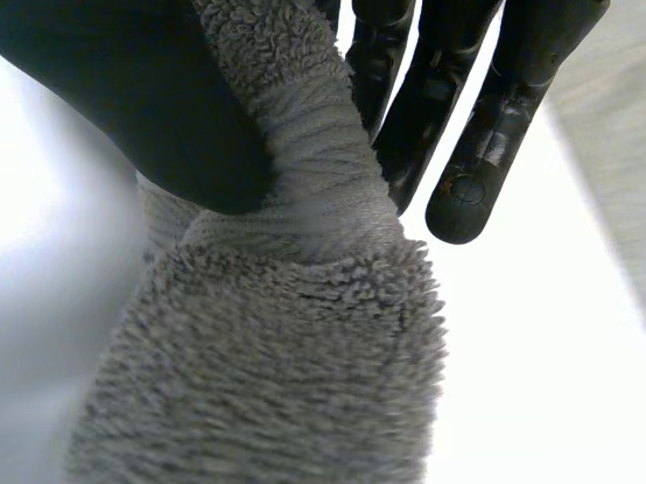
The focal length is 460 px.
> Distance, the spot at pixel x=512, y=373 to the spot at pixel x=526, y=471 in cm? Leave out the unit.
7.7
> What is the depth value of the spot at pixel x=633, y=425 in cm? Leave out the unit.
47.3
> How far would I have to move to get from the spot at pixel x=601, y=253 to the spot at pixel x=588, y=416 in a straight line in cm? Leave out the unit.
21.0
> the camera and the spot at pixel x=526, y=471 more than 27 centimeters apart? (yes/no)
Yes
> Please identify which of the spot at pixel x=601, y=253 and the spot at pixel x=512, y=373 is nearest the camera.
spot at pixel x=512, y=373
